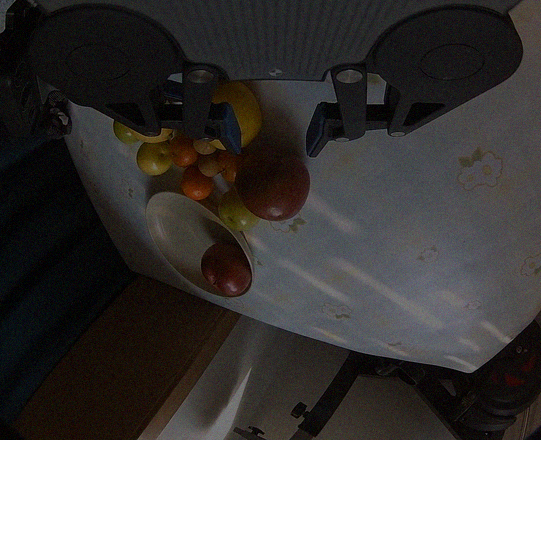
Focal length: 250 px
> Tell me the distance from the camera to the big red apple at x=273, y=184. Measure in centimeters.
approx. 18.6 centimetres
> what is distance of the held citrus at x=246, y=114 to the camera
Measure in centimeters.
approx. 18.6 centimetres
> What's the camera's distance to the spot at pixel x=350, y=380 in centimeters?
approx. 59.0 centimetres
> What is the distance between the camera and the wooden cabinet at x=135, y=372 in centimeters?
approx. 37.8 centimetres
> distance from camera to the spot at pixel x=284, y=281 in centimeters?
approx. 33.6 centimetres
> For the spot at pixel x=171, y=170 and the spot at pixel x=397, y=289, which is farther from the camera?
the spot at pixel x=171, y=170
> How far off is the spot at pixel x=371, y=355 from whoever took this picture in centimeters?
approx. 64.7 centimetres
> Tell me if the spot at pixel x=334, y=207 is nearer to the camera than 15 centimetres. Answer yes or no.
no
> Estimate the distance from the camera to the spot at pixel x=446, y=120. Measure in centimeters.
approx. 14.8 centimetres
